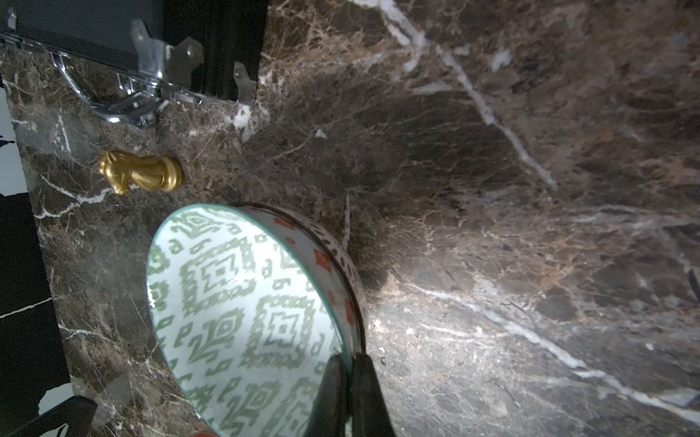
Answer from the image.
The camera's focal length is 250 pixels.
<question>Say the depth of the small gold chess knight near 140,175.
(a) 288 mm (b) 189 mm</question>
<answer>b</answer>
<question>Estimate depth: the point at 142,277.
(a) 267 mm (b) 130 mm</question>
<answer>a</answer>
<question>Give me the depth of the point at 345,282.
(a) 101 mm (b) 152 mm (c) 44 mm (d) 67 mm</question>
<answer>a</answer>
